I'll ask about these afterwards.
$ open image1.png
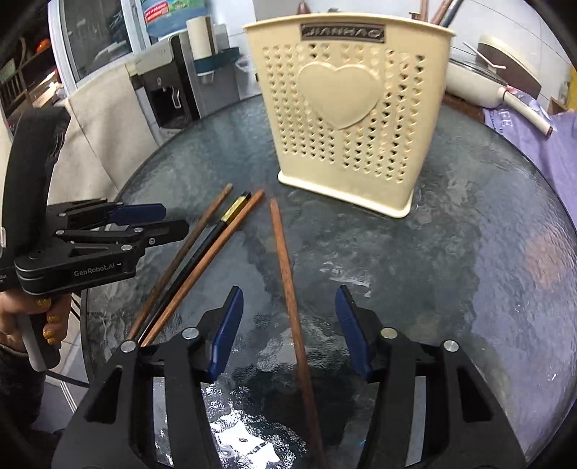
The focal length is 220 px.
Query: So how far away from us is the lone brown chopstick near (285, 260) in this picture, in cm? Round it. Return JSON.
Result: {"value_cm": 16}
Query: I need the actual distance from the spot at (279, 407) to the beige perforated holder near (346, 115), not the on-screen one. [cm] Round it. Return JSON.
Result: {"value_cm": 19}
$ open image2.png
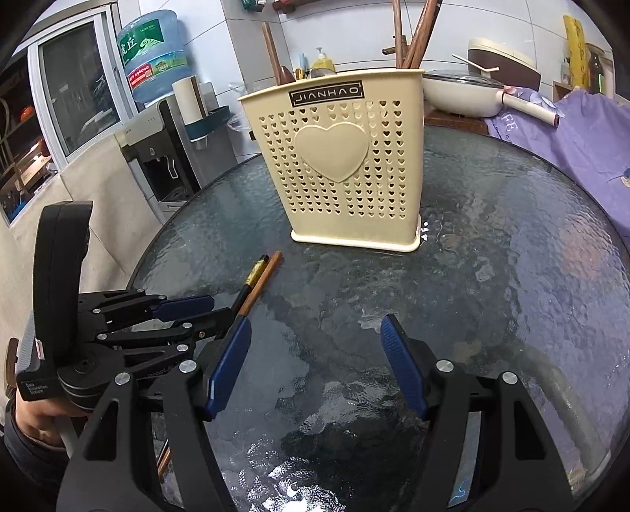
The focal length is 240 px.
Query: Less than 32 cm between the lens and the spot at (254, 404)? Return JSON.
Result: {"value": true}
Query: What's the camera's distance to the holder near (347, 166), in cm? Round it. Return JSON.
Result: {"value_cm": 17}
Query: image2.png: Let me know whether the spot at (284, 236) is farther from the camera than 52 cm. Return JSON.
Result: {"value": false}
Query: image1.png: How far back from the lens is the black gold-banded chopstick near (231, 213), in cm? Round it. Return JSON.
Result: {"value_cm": 19}
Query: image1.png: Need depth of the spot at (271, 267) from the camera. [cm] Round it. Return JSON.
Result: {"value_cm": 16}
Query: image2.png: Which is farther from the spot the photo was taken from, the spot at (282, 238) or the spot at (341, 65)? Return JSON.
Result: {"value": "spot at (341, 65)"}
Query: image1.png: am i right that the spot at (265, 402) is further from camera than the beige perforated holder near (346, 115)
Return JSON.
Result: {"value": false}
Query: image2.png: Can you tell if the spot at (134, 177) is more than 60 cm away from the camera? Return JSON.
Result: {"value": true}
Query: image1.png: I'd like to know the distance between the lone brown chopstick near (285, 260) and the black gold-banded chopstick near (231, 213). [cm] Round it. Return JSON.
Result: {"value_cm": 7}
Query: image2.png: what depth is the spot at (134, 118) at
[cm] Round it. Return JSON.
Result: {"value_cm": 62}
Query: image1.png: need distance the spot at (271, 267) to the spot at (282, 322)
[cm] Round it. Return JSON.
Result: {"value_cm": 4}
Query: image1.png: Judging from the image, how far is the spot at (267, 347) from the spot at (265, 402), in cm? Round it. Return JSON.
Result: {"value_cm": 4}
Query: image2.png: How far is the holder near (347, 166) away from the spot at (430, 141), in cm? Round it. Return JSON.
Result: {"value_cm": 36}
